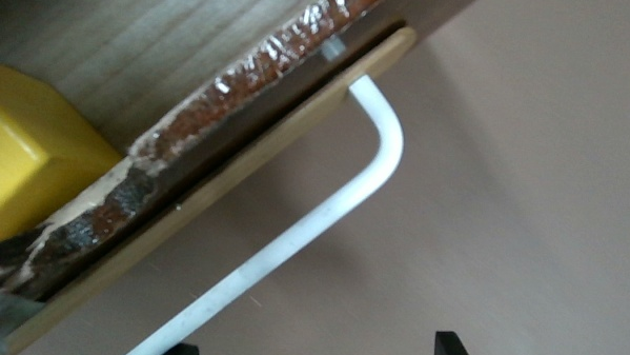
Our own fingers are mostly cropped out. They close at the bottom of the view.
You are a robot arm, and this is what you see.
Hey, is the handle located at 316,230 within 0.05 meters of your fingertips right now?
No.
